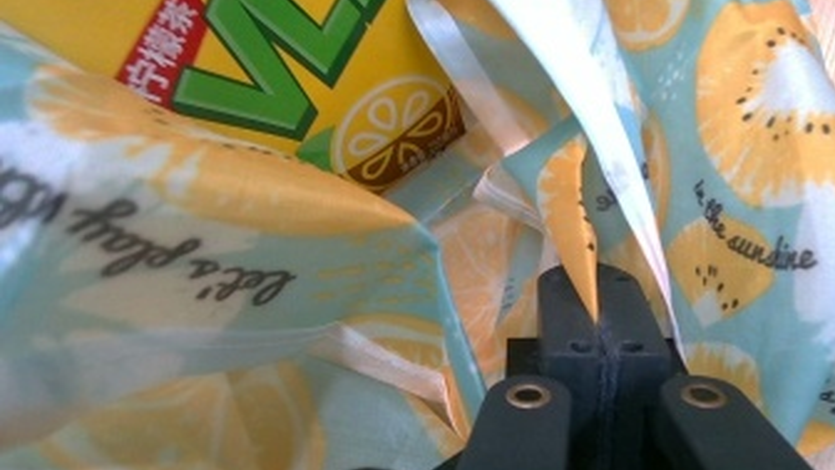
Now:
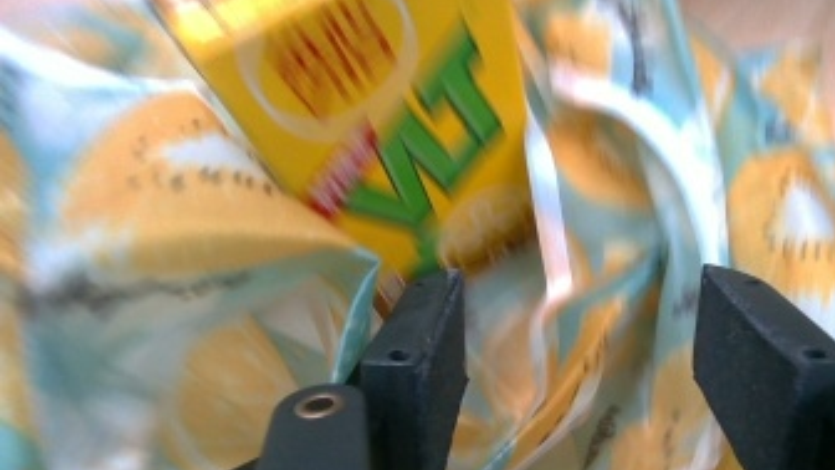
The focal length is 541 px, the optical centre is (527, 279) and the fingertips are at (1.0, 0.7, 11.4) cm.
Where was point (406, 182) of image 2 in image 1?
[260, 62]
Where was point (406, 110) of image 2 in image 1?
out of view
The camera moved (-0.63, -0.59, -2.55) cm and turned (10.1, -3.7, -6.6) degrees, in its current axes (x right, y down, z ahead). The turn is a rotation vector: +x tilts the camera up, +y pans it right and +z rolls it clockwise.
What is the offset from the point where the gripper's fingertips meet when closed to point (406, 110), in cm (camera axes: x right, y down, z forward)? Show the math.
Match in image 1: out of view, so can't triangulate
Estimated depth ≈ 12.1 cm
Right of the camera = (x - centre x) × depth / focal length = (406 - 527) × 12.1 / 541 = -2.7 cm
Down from the camera = (y - centre y) × depth / focal length = (110 - 279) × 12.1 / 541 = -3.8 cm
Offset = (right, down, depth) - fingertips = (-2.7, -3.8, 12.1) - (1.0, 0.7, 11.4) = (-3.7, -4.5, 0.7) cm
If I closed now, would that point be between the fingertips? no
